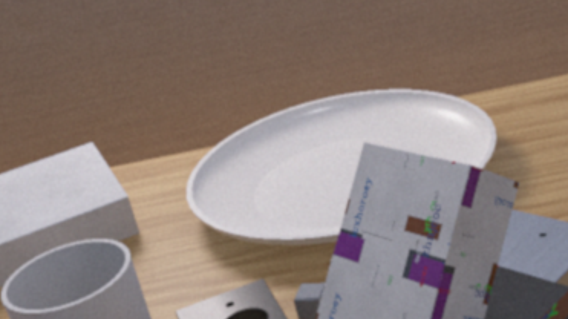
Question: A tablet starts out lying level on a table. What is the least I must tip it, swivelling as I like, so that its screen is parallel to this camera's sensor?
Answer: roughly 65 deg

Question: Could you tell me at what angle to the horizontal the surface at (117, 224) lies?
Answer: roughly 90 deg

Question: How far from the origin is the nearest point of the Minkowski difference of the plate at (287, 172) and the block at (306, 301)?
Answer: roughly 0.05 m

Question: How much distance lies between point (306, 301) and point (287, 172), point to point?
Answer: roughly 0.24 m

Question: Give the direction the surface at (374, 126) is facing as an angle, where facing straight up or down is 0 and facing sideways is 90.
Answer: roughly 15 deg

